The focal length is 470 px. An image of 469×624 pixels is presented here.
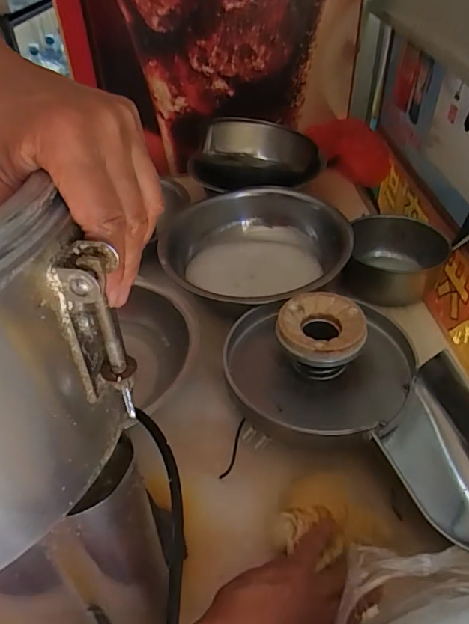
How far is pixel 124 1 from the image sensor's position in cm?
97.7

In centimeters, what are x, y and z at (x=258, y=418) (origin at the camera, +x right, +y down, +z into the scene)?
(3.0, 13.4, 58.5)

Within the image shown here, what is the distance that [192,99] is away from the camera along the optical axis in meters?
1.11

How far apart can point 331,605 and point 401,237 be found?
63.8 centimetres

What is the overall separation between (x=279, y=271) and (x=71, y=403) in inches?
25.24

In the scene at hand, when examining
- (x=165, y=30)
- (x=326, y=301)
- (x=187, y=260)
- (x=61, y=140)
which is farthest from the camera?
(x=165, y=30)

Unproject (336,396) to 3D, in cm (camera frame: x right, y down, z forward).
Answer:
(13.2, 11.0, 60.1)

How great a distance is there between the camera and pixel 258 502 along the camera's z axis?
1.779 ft

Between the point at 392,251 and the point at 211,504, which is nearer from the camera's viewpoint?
the point at 211,504

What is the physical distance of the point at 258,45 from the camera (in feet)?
3.39

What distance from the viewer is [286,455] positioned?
0.56 m

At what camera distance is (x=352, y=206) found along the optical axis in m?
1.13

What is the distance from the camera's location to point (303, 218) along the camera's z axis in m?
0.87

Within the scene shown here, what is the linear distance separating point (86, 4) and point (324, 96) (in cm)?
59.1

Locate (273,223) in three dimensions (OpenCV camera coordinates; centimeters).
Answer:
(7.4, -17.0, 89.3)

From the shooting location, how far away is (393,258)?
0.88m

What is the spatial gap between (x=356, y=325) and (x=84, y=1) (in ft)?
3.33

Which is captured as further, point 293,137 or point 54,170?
point 293,137

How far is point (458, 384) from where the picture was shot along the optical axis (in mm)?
591

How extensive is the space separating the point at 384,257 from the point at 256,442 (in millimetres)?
496

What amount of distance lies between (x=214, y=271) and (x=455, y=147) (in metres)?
0.46

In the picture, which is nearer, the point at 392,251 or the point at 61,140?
the point at 61,140

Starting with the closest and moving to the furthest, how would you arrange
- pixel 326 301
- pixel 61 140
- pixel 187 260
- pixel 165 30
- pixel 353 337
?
pixel 61 140 < pixel 353 337 < pixel 326 301 < pixel 187 260 < pixel 165 30
